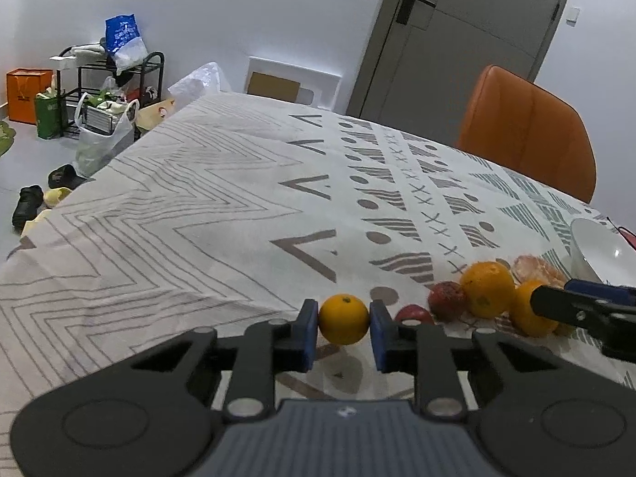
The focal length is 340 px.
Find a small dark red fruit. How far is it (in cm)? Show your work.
Location: (447, 302)
Edge pixels: (428, 305), (465, 297)
Apparent size = √((465 - 428)² + (305 - 297)²) = 38 px
Actual size ≈ 2.4 cm
Distance = focal length · actual size / apparent size = 340 · 2.4 / 38 = 21.5 cm
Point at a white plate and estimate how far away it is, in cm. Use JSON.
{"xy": [602, 257], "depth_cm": 34.4}
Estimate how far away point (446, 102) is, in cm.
161.1
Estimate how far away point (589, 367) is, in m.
0.201
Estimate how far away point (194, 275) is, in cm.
17.5
